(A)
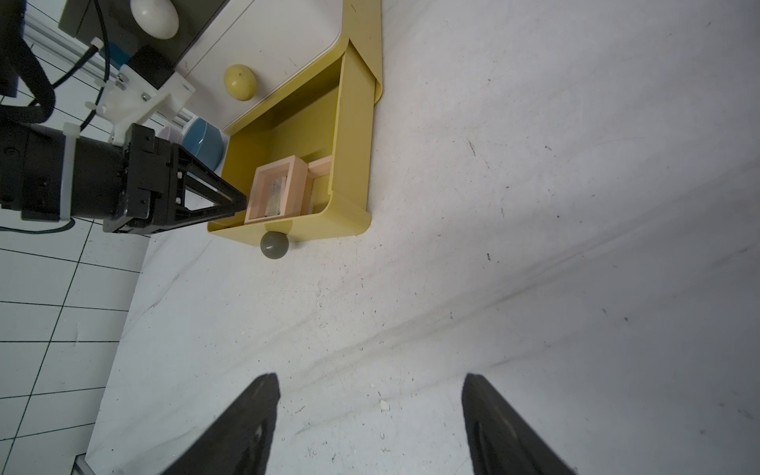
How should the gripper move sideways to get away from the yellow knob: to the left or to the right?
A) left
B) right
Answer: B) right
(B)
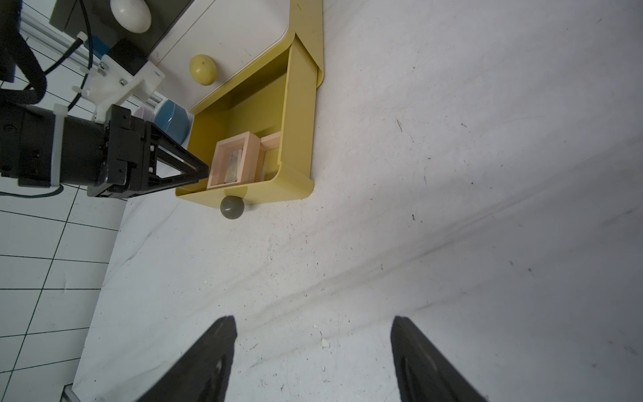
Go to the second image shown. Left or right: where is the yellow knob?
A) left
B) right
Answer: A) left
